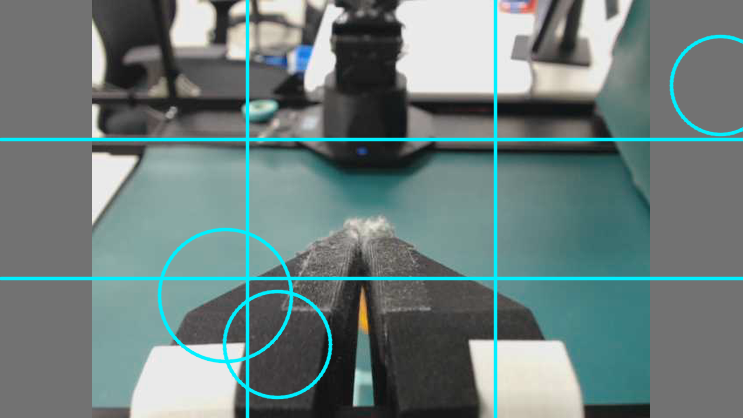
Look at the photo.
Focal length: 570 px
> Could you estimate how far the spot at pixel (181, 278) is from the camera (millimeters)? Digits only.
577
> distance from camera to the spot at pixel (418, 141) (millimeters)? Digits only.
784
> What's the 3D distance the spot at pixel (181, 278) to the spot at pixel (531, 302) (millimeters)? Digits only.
351
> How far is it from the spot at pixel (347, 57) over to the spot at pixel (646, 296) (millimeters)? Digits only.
420
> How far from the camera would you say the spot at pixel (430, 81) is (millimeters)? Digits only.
1035
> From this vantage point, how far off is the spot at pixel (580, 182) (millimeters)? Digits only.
757
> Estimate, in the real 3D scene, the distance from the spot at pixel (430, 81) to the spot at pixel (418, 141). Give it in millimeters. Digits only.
293
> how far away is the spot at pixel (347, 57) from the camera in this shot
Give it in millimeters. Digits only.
677
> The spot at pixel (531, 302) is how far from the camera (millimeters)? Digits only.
553
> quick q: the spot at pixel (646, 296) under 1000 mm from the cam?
Yes
